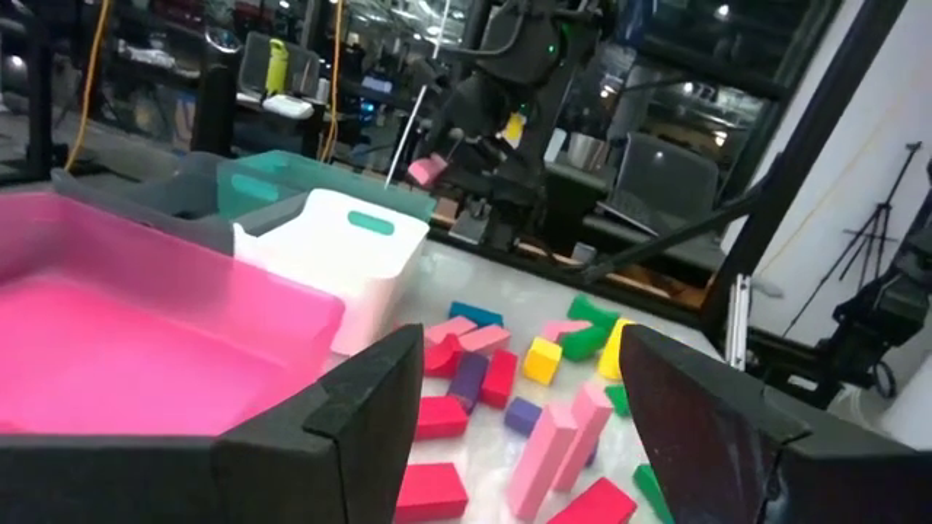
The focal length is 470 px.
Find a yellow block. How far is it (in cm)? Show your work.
Position in the image: (545, 354)
Edges: (534, 379), (550, 341)
Size in the image = sqrt((550 - 534)^2 + (379 - 341)^2) = 41 px
Physical size: about 4.0 cm
Depth = focal length * physical size / size in the image = 470 * 4.0 / 41 = 45.9 cm
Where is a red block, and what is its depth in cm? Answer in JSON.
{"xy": [431, 497], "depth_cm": 27.3}
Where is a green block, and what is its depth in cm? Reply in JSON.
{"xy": [642, 481], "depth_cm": 36.0}
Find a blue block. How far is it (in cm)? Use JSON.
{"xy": [481, 315], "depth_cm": 52.6}
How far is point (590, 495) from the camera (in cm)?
31.3
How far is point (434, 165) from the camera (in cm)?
56.6
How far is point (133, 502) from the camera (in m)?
0.037
